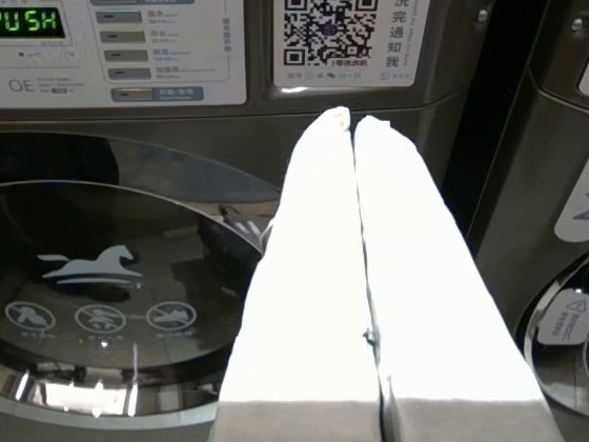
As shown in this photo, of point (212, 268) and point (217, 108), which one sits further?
point (212, 268)

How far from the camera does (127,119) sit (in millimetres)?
500

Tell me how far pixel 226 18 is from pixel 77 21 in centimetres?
9.5

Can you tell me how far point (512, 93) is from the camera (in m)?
0.569

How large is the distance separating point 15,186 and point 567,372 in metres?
0.649

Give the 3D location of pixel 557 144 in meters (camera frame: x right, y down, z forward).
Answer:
(0.213, -0.062, 0.554)

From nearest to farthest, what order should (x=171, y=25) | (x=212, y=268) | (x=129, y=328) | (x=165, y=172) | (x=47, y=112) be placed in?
1. (x=171, y=25)
2. (x=47, y=112)
3. (x=165, y=172)
4. (x=212, y=268)
5. (x=129, y=328)

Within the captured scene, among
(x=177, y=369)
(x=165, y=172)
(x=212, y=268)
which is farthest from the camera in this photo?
(x=177, y=369)

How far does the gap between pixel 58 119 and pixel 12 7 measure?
9.6 centimetres

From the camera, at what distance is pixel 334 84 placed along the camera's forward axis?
1.622ft

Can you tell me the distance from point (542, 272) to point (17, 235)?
1.667ft

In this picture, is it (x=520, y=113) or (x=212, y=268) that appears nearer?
(x=520, y=113)

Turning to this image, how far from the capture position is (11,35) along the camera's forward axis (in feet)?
1.435

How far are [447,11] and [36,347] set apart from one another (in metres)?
0.598

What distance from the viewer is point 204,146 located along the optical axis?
53.0cm

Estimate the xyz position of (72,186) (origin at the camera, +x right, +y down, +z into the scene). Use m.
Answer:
(-0.192, -0.030, 0.592)

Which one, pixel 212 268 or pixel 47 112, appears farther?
pixel 212 268

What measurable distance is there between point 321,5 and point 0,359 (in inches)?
24.00

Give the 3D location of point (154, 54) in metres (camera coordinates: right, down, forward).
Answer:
(-0.094, -0.112, 0.454)

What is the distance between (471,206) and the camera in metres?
0.690

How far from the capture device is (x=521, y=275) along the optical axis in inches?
27.30

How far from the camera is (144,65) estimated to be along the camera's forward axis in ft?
1.514

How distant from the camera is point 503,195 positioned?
62.8 cm
